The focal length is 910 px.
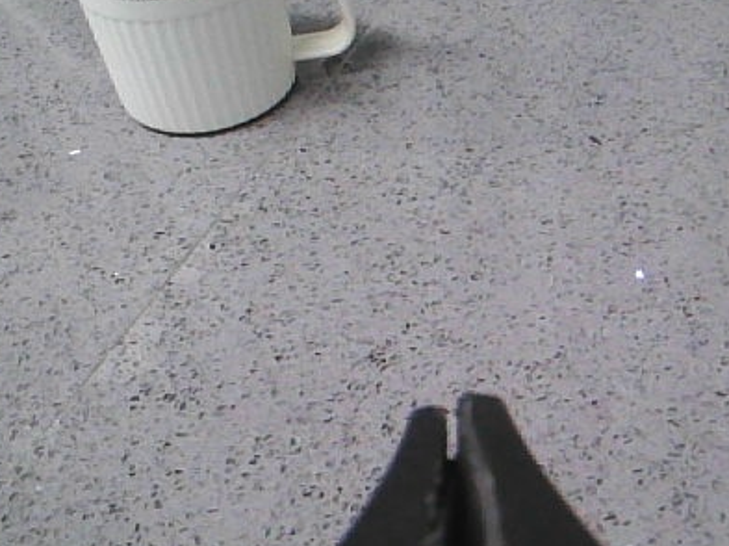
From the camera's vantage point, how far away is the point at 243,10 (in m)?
0.341

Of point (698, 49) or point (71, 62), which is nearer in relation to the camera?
point (698, 49)

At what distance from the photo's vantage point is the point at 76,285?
1.050ft

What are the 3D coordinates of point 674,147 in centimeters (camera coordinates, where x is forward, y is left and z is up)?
(33.3, -11.7, 4.7)

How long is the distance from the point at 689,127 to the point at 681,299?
9.2 cm

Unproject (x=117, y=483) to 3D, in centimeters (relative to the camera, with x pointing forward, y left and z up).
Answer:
(26.0, 6.6, -5.7)

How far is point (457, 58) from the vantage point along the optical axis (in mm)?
395

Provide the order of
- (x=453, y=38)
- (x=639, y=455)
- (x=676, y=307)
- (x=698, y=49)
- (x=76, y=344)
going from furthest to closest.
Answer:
(x=453, y=38) → (x=698, y=49) → (x=76, y=344) → (x=676, y=307) → (x=639, y=455)

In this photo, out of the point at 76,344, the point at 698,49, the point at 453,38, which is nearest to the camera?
the point at 76,344

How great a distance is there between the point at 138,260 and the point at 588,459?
0.169 m

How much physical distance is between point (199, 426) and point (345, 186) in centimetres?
11.0

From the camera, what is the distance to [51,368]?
11.58 inches

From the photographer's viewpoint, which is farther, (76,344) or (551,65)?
(551,65)

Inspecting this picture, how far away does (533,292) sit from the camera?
289mm

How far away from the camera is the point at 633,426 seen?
0.250 m

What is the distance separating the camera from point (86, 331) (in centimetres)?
30.3

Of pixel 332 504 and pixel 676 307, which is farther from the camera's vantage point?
pixel 676 307

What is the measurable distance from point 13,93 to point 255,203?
0.481ft

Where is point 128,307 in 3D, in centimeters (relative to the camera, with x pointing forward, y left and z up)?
(30.9, 7.7, -1.1)

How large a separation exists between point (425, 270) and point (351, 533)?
0.720 feet

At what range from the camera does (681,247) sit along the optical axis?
295 mm

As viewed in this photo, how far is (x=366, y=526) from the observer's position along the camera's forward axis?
87 millimetres

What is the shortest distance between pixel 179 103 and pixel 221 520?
0.579ft
